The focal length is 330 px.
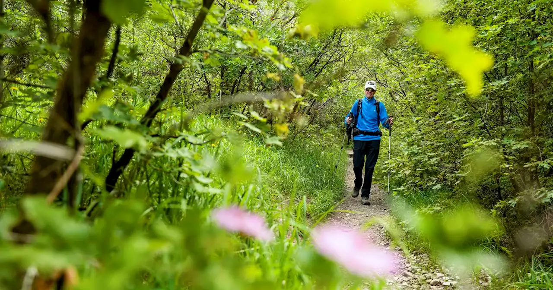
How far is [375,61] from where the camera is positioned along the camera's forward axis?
9.19m

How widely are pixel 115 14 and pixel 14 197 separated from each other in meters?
1.19

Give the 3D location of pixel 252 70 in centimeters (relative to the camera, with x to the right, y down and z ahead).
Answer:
(-48, -152, 685)

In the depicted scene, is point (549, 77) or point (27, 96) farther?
point (549, 77)

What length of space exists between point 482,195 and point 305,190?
8.46ft

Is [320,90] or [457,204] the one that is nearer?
[457,204]

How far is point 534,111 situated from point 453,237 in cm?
415

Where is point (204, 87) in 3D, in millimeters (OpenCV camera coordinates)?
(-1654, -1326, 7680)

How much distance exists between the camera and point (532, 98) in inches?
137

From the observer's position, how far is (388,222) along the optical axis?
4.13 feet

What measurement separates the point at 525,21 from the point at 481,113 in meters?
1.21

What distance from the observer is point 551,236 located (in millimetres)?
3154

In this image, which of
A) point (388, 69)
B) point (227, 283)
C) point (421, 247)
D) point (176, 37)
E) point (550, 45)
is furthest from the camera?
point (388, 69)

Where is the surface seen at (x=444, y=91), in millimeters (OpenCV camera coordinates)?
(2322, -736, 4609)

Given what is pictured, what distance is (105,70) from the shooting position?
12.0 ft

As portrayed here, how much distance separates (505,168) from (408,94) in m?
3.50

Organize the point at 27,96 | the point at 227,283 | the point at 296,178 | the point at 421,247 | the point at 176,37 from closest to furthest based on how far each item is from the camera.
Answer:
the point at 227,283 → the point at 27,96 → the point at 421,247 → the point at 296,178 → the point at 176,37

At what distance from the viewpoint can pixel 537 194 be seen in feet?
10.6

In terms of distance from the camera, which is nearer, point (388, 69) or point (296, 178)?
point (296, 178)

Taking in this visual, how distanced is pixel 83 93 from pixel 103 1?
535 mm

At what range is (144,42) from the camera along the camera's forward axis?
668 centimetres

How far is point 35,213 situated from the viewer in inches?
17.6

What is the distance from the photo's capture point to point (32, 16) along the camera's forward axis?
8.35 feet
